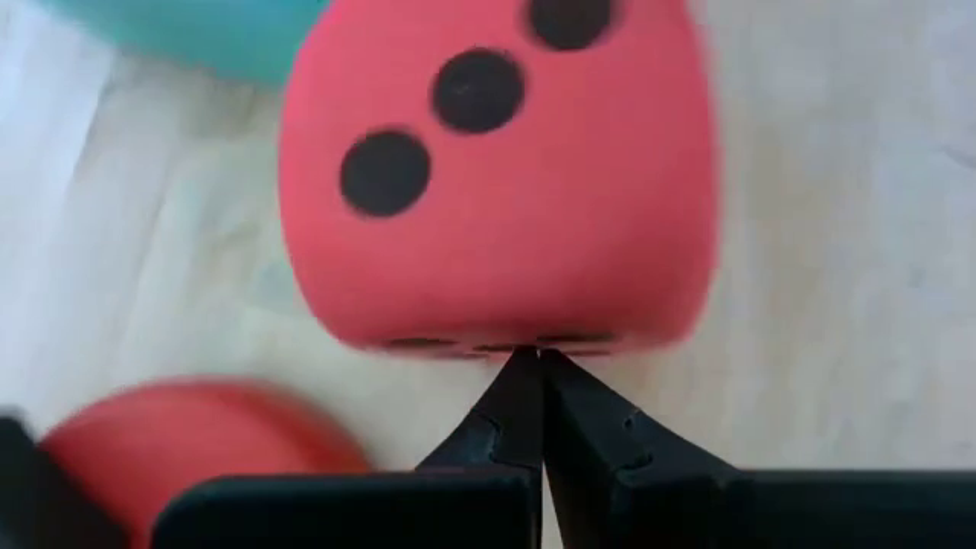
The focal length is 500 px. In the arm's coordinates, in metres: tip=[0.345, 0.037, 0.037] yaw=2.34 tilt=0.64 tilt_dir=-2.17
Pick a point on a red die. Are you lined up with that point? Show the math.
Red die: at (499, 189)
Spot straight below the gripper: (537, 365)
Gap right in the image ≈ -0.003 m
Gap up in the image ≈ 0.023 m
Image right, in the arm's axes = (cos(yaw), sin(yaw)) = (cos(2.34), sin(2.34)) = (-0.696, 0.718)
Image up, in the arm's axes = (-sin(yaw), cos(yaw)) = (-0.718, -0.696)
Move = gap right × image right + gap up × image up = -0.003 × (-0.696, 0.718) + 0.023 × (-0.718, -0.696) = (-0.014, -0.018) m
Goal = tip + move = (0.345, 0.037) + (-0.014, -0.018) = (0.331, 0.019) m
Length of the move = √((-0.014)² + (-0.018)²) = 0.023 m
Lined up (within 0.02 m)? 0.023 ≥ 0.02, so no
